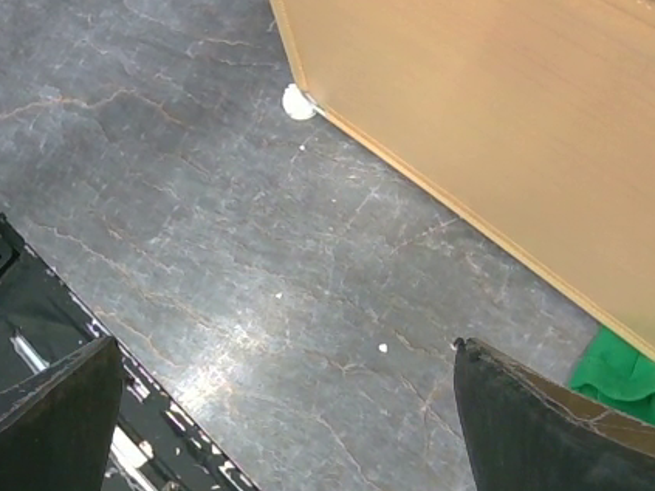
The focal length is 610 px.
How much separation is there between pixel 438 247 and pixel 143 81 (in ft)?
1.09

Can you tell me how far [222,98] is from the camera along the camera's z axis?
1.911 ft

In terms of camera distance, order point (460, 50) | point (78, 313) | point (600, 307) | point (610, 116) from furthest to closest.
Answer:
point (78, 313) > point (600, 307) > point (460, 50) > point (610, 116)

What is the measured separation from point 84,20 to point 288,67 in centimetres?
23.1

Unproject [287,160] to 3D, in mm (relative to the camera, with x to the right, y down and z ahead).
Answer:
(-37, -76, 554)

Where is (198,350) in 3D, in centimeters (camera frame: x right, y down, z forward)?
(-11.0, 9.0, 50.5)

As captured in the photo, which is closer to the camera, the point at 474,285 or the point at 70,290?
the point at 474,285

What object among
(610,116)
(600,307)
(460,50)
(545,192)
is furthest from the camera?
(600,307)

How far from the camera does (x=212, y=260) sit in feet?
1.74

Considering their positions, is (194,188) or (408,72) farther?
(194,188)

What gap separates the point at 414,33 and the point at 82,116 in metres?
0.38

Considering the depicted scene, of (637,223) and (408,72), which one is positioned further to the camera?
(408,72)

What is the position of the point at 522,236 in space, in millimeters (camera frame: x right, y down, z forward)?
(143, -6, 453)

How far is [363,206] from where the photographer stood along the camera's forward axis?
1.745 ft

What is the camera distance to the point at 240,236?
1.755 ft

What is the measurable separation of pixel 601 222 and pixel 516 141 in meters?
0.07

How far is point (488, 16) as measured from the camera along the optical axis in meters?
0.29

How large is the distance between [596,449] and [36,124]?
0.63 metres

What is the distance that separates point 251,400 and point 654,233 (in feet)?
1.03

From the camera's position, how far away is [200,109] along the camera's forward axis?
58.1 cm

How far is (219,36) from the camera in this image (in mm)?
606

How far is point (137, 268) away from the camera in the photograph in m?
0.54

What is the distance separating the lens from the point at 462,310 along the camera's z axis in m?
0.49
